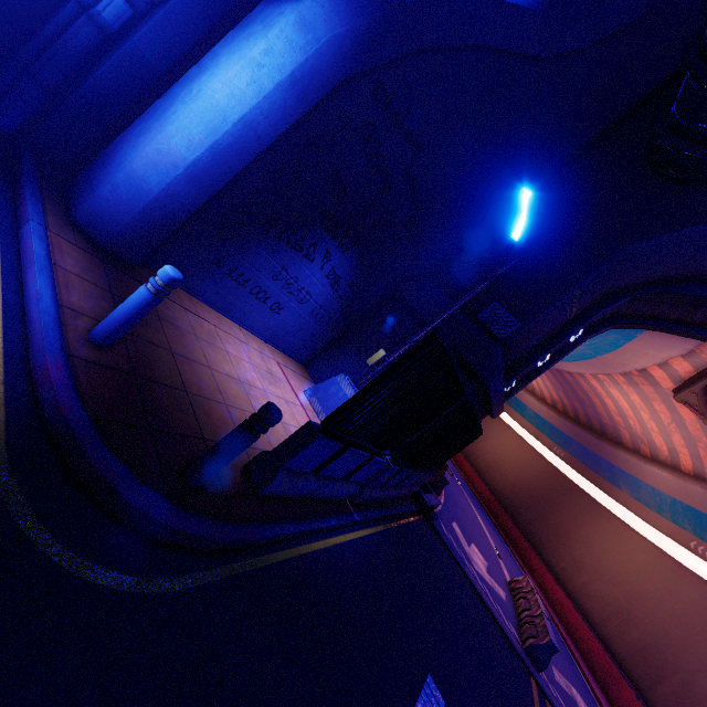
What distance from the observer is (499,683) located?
6973 mm

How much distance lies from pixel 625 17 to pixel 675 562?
87.0ft

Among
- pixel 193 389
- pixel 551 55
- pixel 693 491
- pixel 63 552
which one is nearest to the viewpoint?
pixel 63 552

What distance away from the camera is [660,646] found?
17250mm

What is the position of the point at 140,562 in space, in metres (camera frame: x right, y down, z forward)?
(-1.58, 1.56, 2.63)

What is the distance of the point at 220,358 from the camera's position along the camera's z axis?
580 centimetres

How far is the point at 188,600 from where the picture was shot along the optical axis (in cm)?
275

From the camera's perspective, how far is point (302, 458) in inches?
164

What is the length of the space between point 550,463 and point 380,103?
121ft

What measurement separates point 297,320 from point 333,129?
167 inches

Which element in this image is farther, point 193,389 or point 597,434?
point 597,434

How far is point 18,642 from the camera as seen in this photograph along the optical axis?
1.82 metres

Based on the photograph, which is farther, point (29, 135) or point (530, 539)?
point (530, 539)

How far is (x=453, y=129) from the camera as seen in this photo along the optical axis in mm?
7051

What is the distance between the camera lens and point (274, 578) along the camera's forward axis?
370 centimetres

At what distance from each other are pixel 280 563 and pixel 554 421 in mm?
37469

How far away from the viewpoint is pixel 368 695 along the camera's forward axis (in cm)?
369

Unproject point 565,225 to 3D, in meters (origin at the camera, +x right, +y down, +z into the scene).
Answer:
(5.58, -3.36, 9.32)

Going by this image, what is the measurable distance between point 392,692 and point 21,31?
994 centimetres

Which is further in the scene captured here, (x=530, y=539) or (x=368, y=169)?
(x=530, y=539)

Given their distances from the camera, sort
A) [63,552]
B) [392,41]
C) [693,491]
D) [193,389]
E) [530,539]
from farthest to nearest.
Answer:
1. [530,539]
2. [693,491]
3. [392,41]
4. [193,389]
5. [63,552]

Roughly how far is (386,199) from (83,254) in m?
5.43

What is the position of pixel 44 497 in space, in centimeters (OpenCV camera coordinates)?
(-208, 97, 239)
